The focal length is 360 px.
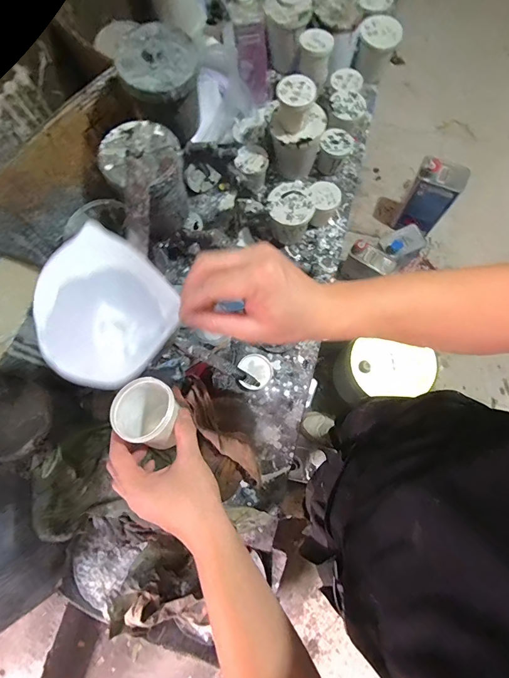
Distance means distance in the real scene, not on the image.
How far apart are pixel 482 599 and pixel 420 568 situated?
0.07 metres

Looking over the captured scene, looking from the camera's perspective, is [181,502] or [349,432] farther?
[349,432]

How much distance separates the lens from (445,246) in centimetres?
145.1

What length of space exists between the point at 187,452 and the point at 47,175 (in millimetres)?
485

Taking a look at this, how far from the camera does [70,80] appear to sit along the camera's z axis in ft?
1.97

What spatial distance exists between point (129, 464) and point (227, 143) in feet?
2.35

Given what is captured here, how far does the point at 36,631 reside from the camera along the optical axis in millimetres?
1050

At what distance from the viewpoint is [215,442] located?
64.6 cm

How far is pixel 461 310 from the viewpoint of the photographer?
32.8 cm

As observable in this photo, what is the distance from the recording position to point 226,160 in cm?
60.4

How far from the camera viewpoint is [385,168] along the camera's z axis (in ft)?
4.82

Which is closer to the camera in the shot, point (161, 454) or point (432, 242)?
point (161, 454)

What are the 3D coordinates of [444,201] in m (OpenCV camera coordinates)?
(0.633, -0.459, 1.195)

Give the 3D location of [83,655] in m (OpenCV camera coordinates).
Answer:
(-0.545, 1.008, 1.138)

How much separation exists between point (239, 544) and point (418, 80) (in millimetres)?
1949

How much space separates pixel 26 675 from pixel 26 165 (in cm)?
136.9

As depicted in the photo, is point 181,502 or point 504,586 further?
point 181,502

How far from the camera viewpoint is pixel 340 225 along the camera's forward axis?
774 millimetres

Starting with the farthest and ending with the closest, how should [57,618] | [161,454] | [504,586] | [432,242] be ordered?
1. [432,242]
2. [57,618]
3. [161,454]
4. [504,586]

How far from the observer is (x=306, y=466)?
102.6 cm

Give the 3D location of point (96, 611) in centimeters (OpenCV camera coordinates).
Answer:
(-41.4, 71.2, 93.6)

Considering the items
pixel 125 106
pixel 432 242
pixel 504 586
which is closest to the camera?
pixel 504 586

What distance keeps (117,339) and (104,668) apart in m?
1.37
